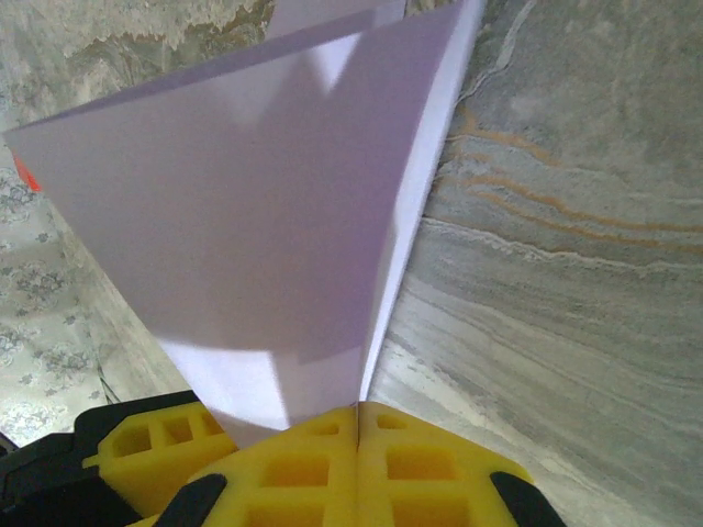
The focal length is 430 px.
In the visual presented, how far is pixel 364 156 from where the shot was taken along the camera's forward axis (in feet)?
0.297

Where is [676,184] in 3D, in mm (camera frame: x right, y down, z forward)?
(46, -11, 61)

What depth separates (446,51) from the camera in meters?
0.078

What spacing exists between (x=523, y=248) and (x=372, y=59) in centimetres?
4.6

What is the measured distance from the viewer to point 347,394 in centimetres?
11.1

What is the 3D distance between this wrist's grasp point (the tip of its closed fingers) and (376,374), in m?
0.033

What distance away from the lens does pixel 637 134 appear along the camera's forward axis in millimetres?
62

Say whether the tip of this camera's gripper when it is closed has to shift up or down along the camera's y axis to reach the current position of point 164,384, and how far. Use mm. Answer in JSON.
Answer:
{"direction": "down", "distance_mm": 58}

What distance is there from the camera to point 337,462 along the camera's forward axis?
0.221 feet

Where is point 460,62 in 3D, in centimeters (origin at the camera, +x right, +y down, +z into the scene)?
(2.0, -3.7, 7.8)

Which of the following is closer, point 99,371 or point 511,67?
point 511,67

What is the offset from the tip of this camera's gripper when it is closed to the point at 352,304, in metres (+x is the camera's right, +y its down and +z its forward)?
(-0.001, -0.026, 0.011)

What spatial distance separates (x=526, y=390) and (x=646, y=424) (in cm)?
2.1

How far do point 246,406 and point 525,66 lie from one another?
103mm

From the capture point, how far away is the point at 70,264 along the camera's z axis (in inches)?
20.34

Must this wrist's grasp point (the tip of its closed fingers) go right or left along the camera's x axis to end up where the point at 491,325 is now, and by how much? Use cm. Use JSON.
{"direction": "right", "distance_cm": 2.8}

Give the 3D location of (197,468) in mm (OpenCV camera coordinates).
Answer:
(-46, 60, 124)

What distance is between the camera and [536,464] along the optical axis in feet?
0.304

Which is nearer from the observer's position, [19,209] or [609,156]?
[609,156]

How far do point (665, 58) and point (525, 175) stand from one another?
0.98 inches

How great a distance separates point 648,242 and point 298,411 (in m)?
0.087

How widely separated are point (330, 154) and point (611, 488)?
3.40 inches

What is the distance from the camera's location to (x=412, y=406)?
118 mm

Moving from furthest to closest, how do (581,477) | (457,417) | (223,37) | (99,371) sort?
(99,371)
(223,37)
(457,417)
(581,477)

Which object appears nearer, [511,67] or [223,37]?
[511,67]

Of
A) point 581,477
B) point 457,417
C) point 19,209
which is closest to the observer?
point 581,477

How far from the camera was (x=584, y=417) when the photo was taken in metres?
0.081
